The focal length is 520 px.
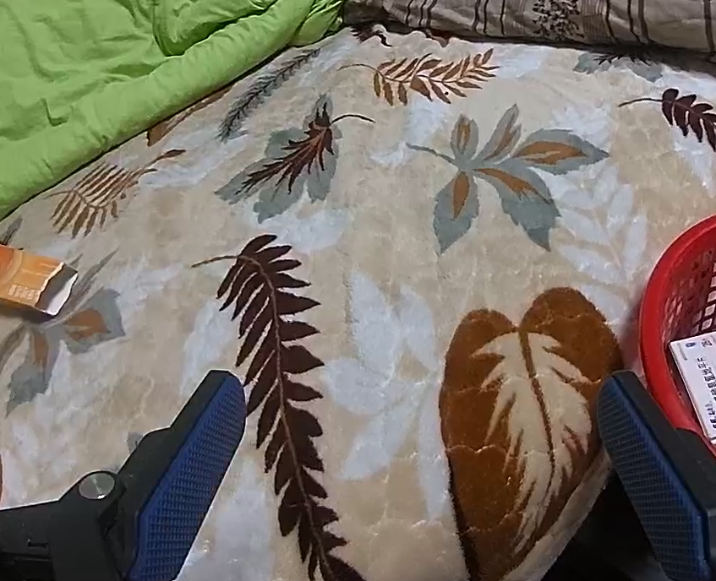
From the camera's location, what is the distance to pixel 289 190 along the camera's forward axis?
394mm

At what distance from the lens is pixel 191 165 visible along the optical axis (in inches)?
18.65

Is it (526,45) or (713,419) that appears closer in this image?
(713,419)

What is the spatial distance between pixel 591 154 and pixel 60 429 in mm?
397

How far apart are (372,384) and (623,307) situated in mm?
141

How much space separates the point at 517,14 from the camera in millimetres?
499

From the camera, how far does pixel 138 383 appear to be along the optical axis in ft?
0.931

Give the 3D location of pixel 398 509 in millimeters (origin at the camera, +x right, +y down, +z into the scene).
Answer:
(15, 95, 210)

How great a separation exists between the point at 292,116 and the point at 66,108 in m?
0.316

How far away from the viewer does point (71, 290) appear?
0.375m

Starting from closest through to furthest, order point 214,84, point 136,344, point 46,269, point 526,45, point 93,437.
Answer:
point 93,437 < point 136,344 < point 46,269 < point 526,45 < point 214,84

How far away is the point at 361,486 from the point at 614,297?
167 mm

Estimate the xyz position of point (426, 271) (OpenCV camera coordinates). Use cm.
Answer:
(3.8, -1.1, 29.0)

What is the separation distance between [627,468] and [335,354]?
0.605 feet

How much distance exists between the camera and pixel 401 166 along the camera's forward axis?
0.367 meters

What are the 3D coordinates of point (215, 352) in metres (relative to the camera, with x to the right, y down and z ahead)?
(-0.080, 0.036, 0.286)

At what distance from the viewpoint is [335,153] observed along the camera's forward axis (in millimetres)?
406

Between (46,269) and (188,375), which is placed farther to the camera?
(46,269)

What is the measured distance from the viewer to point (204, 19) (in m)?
0.617

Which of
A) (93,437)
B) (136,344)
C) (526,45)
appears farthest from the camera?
(526,45)

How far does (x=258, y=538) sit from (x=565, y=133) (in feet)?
1.118

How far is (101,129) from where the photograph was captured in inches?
21.26

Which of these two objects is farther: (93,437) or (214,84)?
(214,84)
